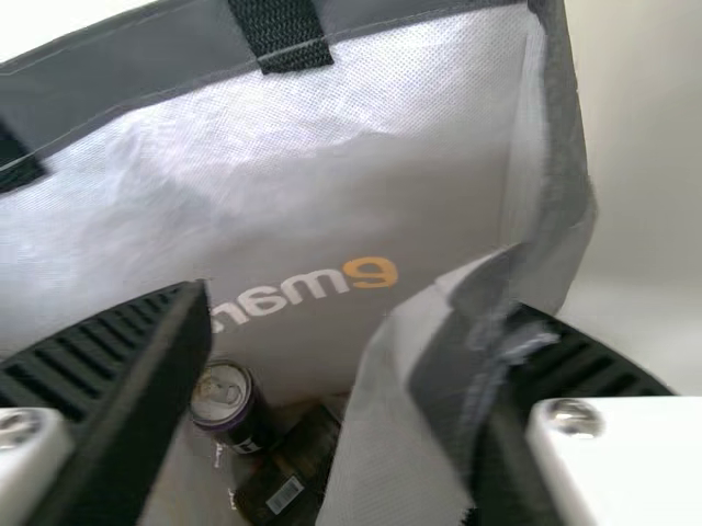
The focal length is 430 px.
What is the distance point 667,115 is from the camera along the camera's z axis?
1.377ft

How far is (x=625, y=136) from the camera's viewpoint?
0.430 m

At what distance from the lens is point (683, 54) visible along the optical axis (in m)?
0.431
